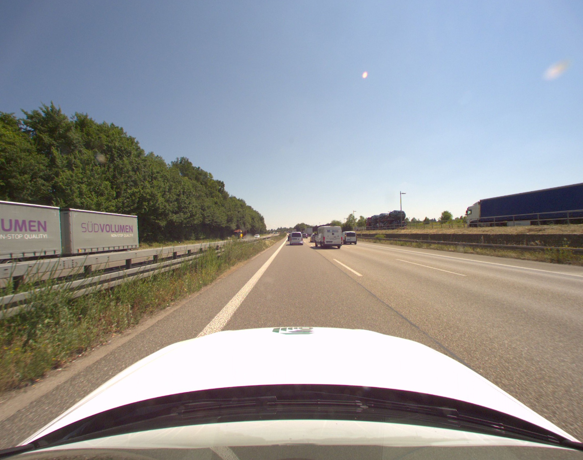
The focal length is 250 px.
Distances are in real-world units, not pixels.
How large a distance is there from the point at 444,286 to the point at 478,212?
3500 centimetres

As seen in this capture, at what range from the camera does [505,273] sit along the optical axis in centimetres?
944

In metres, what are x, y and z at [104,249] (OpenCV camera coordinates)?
(-15.74, 1.67, 20.83)

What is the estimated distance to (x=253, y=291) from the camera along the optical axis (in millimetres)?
6713

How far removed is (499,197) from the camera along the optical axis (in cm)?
3108

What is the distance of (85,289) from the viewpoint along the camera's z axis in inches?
163

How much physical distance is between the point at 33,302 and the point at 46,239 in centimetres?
1736

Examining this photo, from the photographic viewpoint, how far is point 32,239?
1502 centimetres

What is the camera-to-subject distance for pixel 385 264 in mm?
12292

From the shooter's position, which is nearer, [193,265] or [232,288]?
[232,288]

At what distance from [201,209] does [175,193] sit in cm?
1767

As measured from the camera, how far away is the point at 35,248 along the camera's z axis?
49.8ft

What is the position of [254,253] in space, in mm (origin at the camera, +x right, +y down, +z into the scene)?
(-2772, 1698, 18429)

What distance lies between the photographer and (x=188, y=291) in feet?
22.1

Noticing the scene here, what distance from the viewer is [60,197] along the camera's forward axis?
28495mm

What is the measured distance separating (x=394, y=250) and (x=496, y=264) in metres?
10.6

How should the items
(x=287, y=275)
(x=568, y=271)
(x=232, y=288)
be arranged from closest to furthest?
(x=232, y=288)
(x=287, y=275)
(x=568, y=271)

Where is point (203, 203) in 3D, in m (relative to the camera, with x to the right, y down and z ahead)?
(-24.24, -7.14, 68.53)

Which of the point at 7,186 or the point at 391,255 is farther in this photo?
the point at 7,186

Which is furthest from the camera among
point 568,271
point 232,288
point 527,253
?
point 527,253

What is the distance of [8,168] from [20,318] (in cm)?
3346

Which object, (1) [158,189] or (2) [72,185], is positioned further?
(1) [158,189]

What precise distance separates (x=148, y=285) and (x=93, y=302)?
1395 mm
